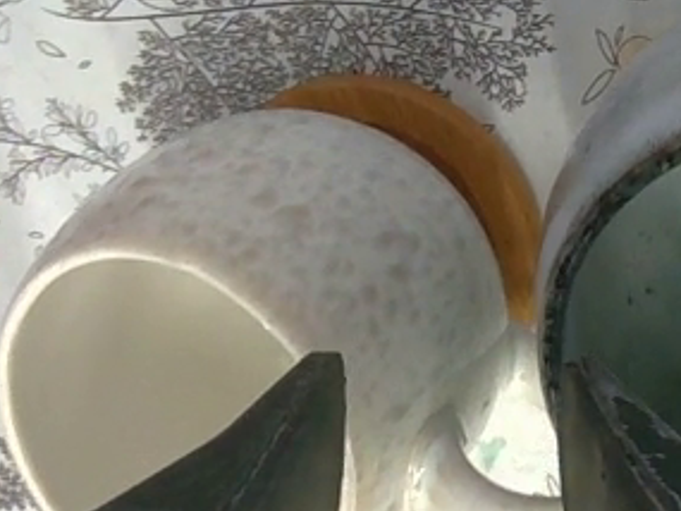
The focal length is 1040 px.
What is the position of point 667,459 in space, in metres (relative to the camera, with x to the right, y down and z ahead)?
(0.032, 0.020, 0.098)

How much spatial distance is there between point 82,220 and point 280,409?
0.296 feet

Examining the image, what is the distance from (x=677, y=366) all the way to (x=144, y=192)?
0.107 m

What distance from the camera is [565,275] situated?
0.478ft

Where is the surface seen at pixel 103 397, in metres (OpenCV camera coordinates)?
(-0.049, 0.030, 0.224)

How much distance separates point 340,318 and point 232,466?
78mm

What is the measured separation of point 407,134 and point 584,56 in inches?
1.76

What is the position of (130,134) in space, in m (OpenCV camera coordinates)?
(-0.056, -0.033, 0.289)

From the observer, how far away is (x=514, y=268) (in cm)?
24.2

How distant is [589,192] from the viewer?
0.461 feet

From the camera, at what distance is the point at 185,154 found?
0.663 ft

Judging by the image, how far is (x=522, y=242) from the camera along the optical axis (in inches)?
9.55

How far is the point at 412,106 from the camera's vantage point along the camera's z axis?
241 mm

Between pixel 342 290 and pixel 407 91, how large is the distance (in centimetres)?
7.9

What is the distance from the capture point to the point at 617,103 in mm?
151

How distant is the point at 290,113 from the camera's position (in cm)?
21.7

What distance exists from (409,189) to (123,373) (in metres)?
0.074

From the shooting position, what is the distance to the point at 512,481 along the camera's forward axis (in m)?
0.278
